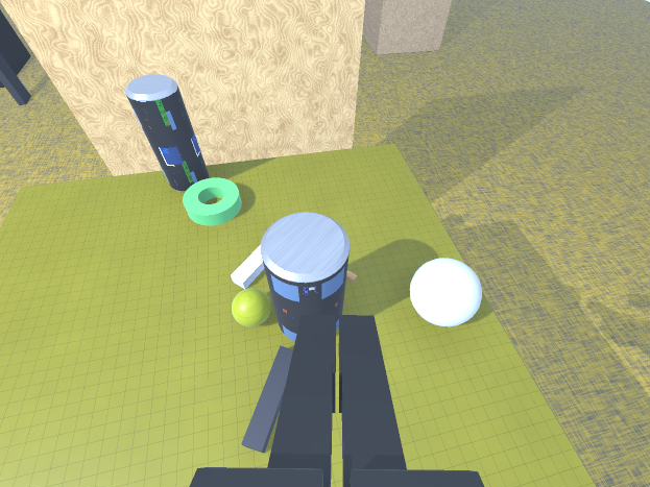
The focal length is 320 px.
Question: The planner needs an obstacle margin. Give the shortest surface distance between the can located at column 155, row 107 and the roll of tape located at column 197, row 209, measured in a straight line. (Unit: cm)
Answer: 0.5cm.

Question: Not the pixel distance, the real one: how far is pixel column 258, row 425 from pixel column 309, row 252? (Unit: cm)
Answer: 14.7cm.

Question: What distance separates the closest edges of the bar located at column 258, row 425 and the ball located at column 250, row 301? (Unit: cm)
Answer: 3.0cm.

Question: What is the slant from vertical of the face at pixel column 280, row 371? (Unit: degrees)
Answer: 90 degrees.

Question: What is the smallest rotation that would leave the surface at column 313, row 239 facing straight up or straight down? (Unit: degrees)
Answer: 0 degrees.

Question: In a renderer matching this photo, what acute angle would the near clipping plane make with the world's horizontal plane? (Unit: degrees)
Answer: 39 degrees.

